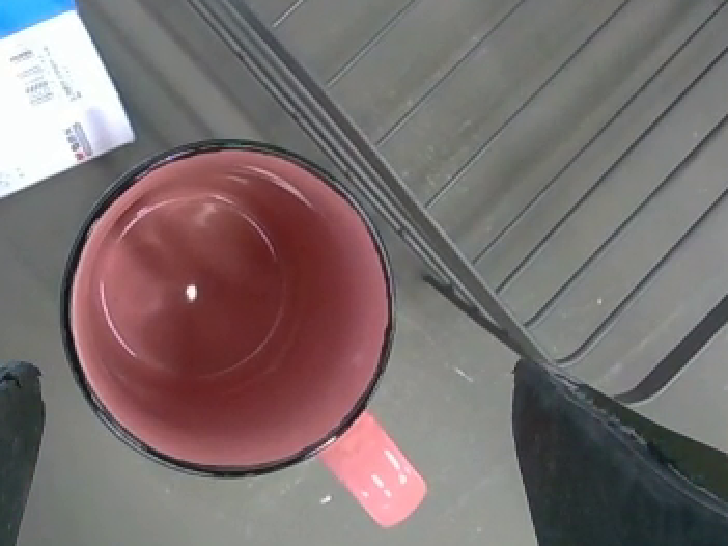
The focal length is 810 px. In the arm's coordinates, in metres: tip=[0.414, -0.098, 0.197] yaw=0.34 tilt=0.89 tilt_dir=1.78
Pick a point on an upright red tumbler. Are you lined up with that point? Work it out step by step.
Upright red tumbler: pixel (227, 308)
Where the gripper would land if it went straight down: (206, 331)
Offset right in the picture ≈ 0.008 m
Offset up in the picture ≈ 0.009 m
Picture right, in the arm's axes = (cos(yaw), sin(yaw)) = (cos(0.34), sin(0.34)) = (0.943, 0.333)
Picture up, in the arm's axes = (-sin(yaw), cos(yaw)) = (-0.333, 0.943)
Move = offset right × picture right + offset up × picture up = 0.008 × (0.943, 0.333) + 0.009 × (-0.333, 0.943) = (0.005, 0.011) m
Target = tip + move = (0.414, -0.098) + (0.005, 0.011) = (0.419, -0.087) m
Distance to move = √(0.005² + 0.011²) = 0.012 m
Lined up (within 0.02 m)? 0.012 < 0.02, so yes
